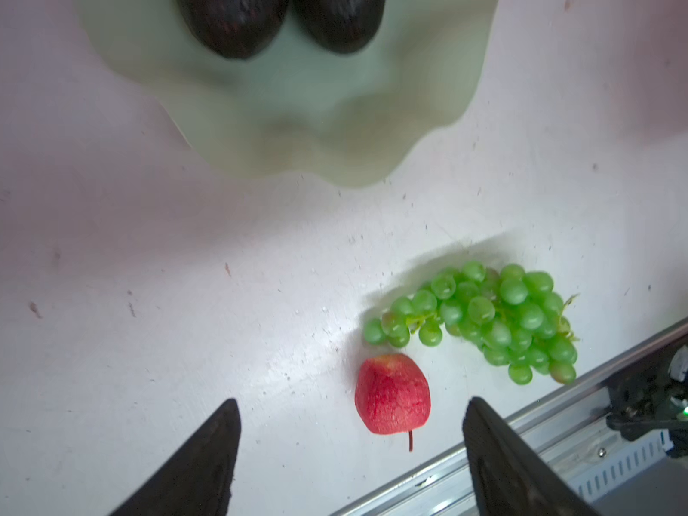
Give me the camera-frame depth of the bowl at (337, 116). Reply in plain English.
That's 0.211 meters.
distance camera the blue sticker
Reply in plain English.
I don't see a blue sticker.
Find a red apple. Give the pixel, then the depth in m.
(393, 396), 0.196 meters
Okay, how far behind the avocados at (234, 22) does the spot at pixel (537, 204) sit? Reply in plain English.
Around 0.107 meters deeper.
